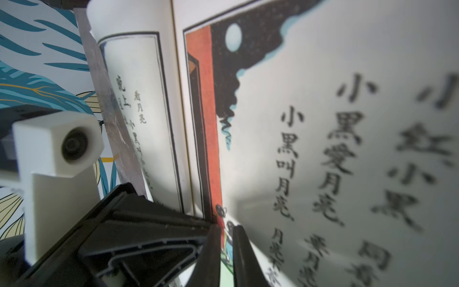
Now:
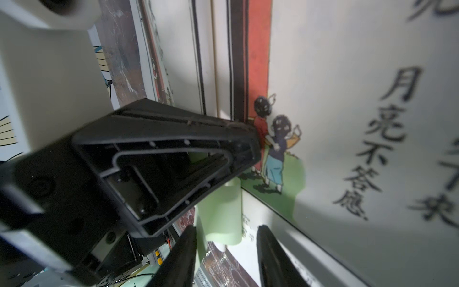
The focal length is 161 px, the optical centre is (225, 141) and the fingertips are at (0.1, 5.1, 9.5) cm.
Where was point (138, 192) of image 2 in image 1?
[122, 279]
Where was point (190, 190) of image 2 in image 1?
[166, 273]
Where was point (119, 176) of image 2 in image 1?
[111, 272]
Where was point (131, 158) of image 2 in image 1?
[122, 258]
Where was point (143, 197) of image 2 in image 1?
[126, 282]
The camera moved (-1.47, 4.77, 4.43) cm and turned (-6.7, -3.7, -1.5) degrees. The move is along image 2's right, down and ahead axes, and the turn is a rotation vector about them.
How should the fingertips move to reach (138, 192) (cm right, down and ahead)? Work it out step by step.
Same point in image 1: (122, 279)
Lens distortion: small, but non-square pixels can throw off triangulation
Estimated depth ≈ 8.5 cm
Right of the camera ≈ -4.6 cm
Down from the camera ≈ 2.5 cm
From the fingertips = (right, down, depth) - fingertips = (-4.6, 2.5, 8.5) - (0.1, 5.1, 9.5) = (-4.7, -2.6, -1.0) cm
Would closing now pinch that exact spot? no
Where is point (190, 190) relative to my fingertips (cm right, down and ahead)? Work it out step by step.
Same point in image 1: (166, 273)
Lens distortion: small, but non-square pixels can throw off triangulation
Estimated depth ≈ 8.3 cm
Right of the camera = (x - centre x) * depth / focal length = (190 - 225) * 8.3 / 161 = -1.8 cm
Down from the camera = (y - centre y) * depth / focal length = (190 - 141) * 8.3 / 161 = 2.5 cm
From the fingertips = (right, down, depth) - fingertips = (-1.8, 2.5, 8.3) - (0.1, 5.1, 9.5) = (-1.9, -2.6, -1.2) cm
Would closing now pinch that exact spot? no
